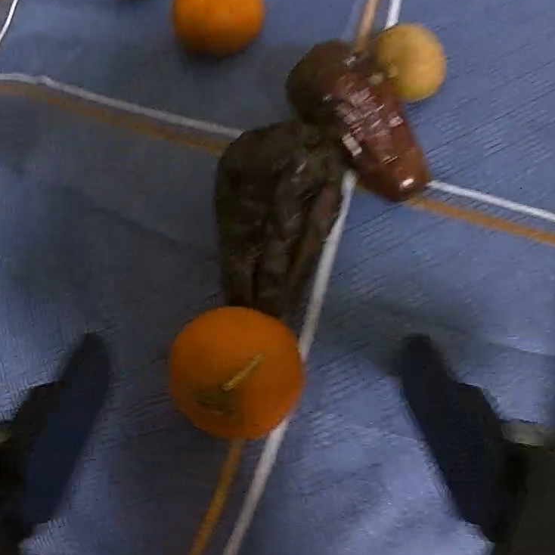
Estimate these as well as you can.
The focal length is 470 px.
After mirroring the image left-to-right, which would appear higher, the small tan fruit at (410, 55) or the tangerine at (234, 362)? the small tan fruit
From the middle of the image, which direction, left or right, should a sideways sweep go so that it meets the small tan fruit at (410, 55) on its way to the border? right
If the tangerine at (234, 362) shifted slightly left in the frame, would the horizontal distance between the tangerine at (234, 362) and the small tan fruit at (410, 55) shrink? no
